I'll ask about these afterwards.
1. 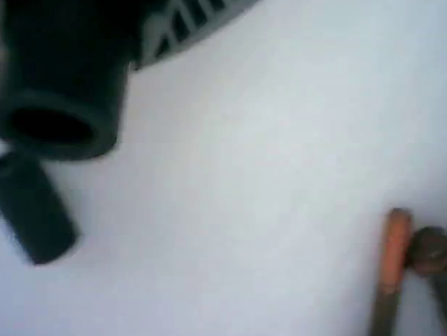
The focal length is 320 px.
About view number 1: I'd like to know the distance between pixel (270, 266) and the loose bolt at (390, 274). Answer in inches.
2.8 in.
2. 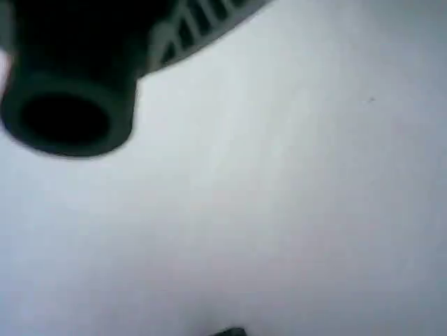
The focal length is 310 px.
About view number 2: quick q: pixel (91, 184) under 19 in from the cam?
Yes.
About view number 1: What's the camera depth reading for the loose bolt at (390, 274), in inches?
7.7 in.
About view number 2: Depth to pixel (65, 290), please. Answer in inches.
8.3 in.
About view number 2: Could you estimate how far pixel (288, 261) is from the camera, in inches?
8.7 in.
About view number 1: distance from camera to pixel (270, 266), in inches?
8.4 in.
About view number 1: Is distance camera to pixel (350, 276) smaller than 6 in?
No.
